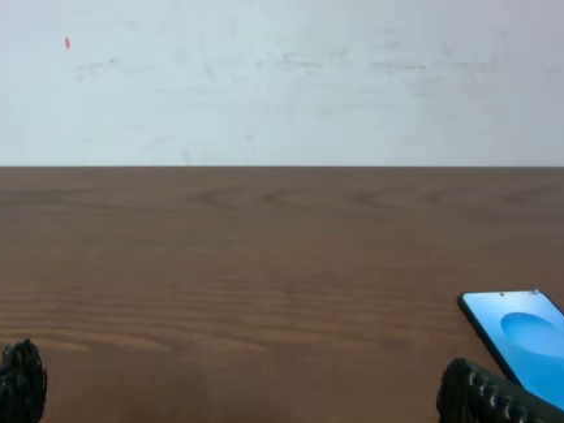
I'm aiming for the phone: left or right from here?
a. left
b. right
b
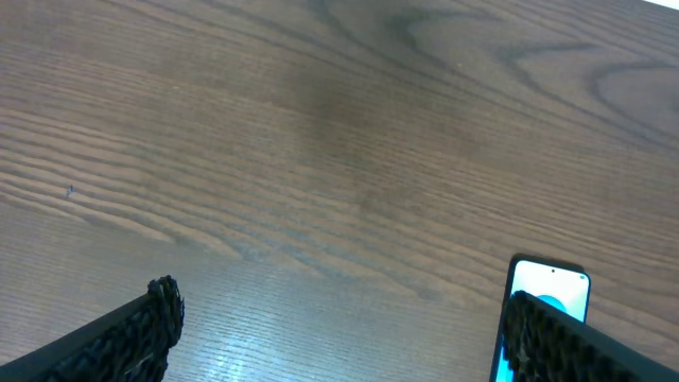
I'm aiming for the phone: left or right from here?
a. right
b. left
a
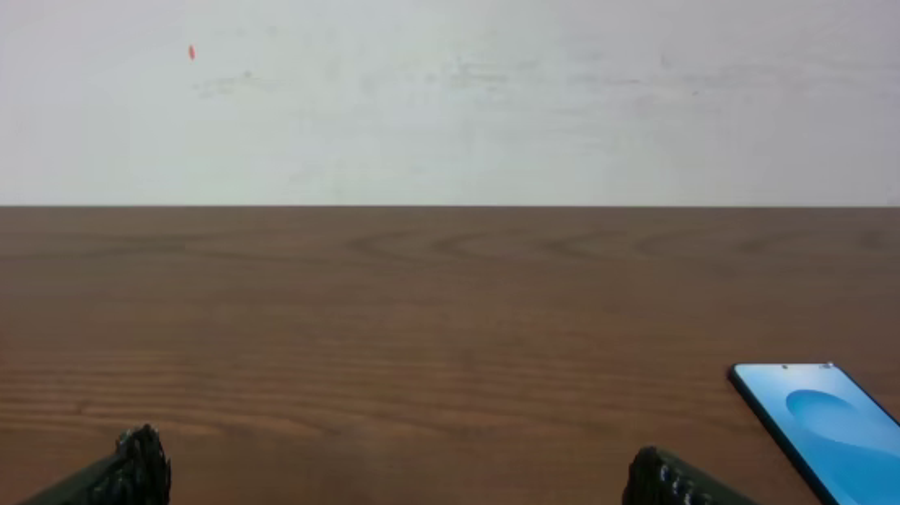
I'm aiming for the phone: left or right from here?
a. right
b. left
a
